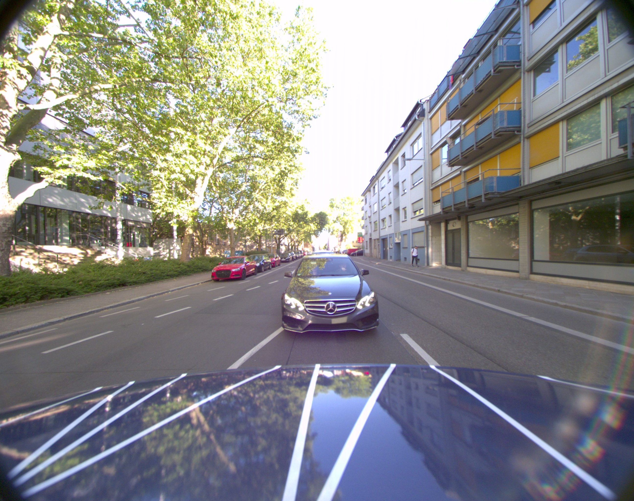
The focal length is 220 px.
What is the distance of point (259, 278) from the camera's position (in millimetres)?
14723

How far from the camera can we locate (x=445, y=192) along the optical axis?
15.5 meters

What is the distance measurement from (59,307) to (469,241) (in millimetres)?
18529

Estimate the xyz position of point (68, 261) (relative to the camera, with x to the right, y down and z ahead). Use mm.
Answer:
(-15601, 502, 13907)

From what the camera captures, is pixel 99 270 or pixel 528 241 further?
pixel 99 270

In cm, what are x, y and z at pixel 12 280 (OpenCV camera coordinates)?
(-925, 83, 673)

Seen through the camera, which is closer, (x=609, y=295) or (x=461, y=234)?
(x=609, y=295)

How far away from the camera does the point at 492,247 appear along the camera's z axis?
13.3m

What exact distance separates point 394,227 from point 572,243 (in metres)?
14.8

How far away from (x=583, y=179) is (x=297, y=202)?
93.0 feet

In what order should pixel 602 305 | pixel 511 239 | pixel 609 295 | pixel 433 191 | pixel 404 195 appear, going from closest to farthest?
pixel 602 305 < pixel 609 295 < pixel 511 239 < pixel 433 191 < pixel 404 195

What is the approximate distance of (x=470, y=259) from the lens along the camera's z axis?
12.9m

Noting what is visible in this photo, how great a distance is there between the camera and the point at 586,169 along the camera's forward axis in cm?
733

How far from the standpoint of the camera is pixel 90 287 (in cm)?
854

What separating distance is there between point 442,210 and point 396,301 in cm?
863

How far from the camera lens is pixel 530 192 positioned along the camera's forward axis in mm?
8229

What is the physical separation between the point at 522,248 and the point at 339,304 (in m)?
10.3

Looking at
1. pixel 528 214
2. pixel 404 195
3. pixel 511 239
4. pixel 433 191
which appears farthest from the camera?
pixel 404 195

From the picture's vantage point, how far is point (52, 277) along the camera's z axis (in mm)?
8625

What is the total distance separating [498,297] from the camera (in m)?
7.80

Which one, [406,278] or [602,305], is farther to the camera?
[406,278]

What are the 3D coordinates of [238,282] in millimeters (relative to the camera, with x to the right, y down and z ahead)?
(-4596, 1694, 12896)

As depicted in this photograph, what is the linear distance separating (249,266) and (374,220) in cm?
2648
